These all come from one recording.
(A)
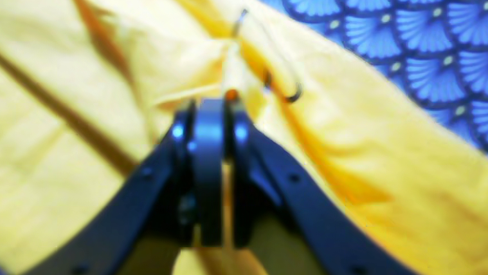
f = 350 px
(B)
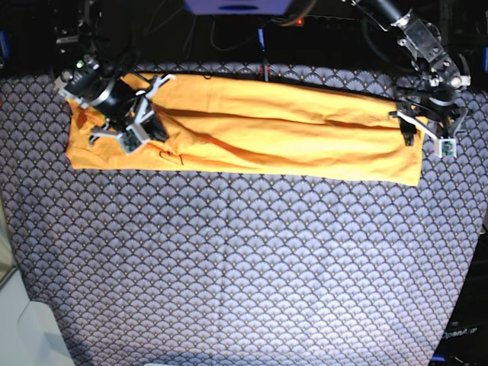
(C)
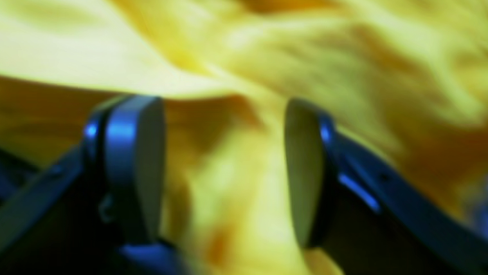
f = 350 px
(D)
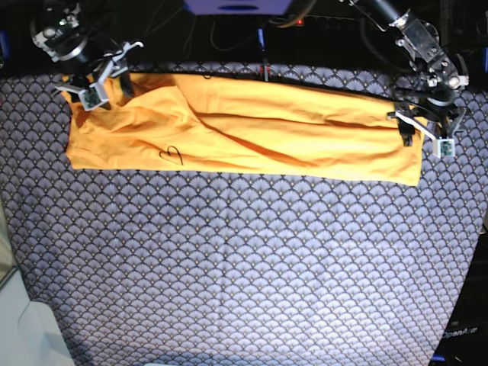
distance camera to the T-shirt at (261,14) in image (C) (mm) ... 139
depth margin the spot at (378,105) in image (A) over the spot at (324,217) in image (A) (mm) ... 83
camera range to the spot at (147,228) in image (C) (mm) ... 89
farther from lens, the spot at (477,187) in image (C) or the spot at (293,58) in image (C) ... spot at (477,187) in image (C)
